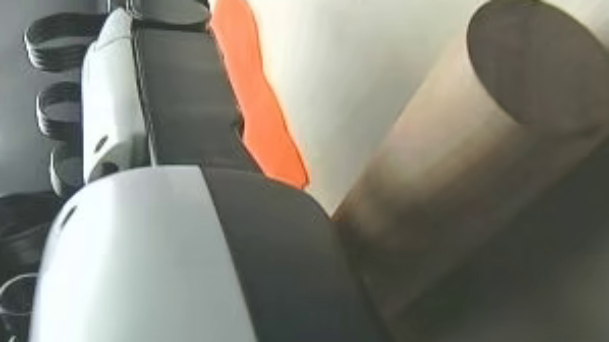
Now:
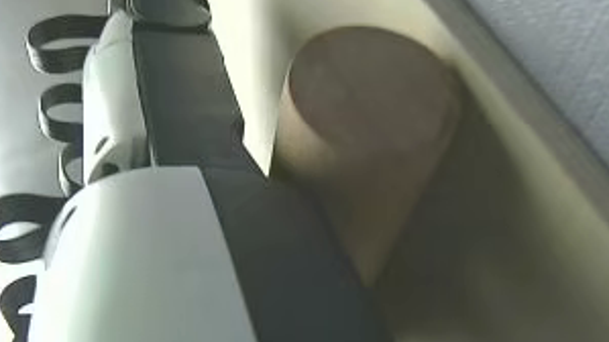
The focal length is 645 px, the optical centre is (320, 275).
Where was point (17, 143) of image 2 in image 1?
out of view
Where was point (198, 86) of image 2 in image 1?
on the gripper
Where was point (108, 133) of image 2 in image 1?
on the gripper
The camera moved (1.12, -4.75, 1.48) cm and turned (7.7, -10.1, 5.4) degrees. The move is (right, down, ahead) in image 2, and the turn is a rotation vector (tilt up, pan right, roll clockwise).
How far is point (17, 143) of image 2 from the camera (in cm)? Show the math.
In image 1: out of view, so can't triangulate
Depth by eye ≈ 33.1 cm
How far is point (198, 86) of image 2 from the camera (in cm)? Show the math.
In image 1: it moves with the camera, so can't triangulate
Depth by eye ≈ 10.8 cm
